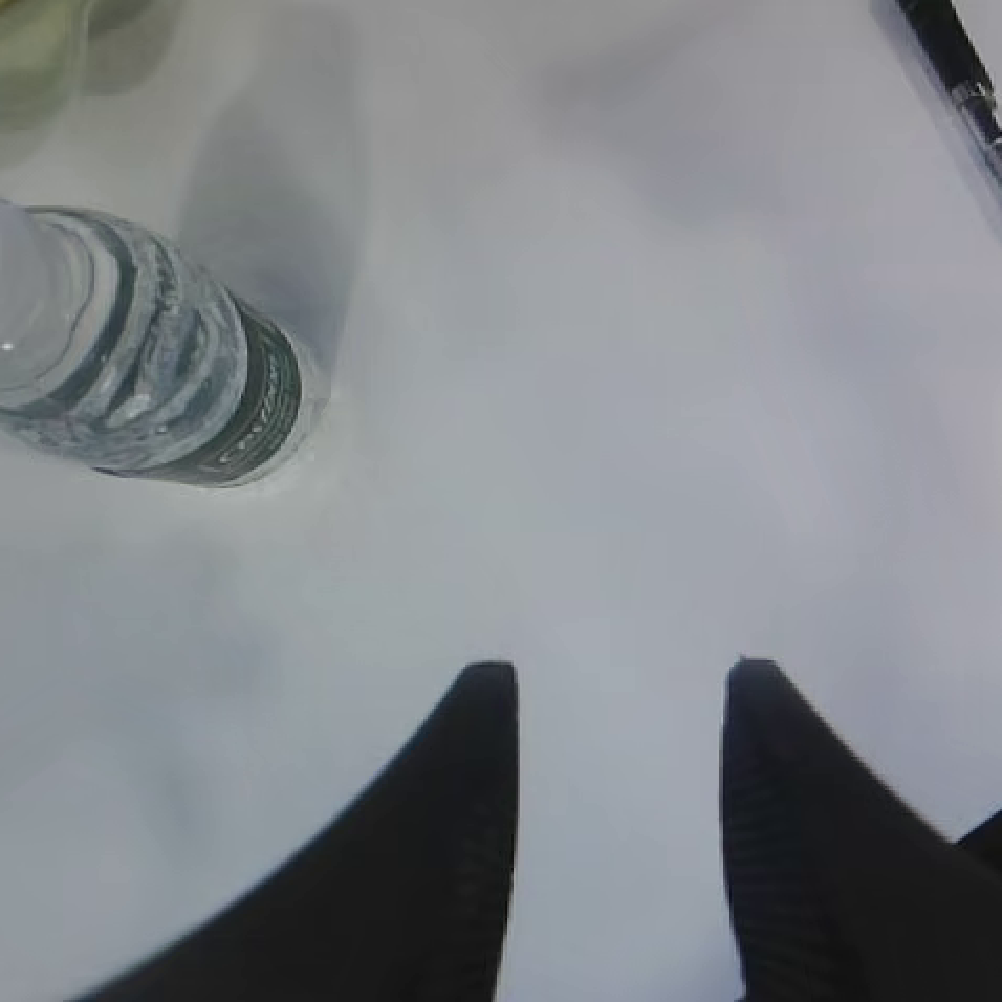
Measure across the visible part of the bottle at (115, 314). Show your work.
Actual span ≈ 5.7 cm
Edge pixels: (69, 455), (144, 230)
Span in pixels = √((144 - 69)² + (455 - 230)²) = 237 px
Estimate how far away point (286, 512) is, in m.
0.359
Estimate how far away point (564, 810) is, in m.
0.354
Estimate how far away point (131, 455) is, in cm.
26.3
